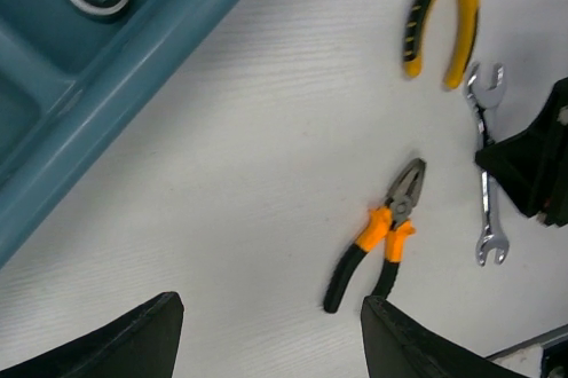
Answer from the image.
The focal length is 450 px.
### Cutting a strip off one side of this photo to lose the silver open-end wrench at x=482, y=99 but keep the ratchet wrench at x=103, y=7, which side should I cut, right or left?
Right.

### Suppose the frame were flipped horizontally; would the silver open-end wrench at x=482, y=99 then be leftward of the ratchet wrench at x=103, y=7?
Yes.

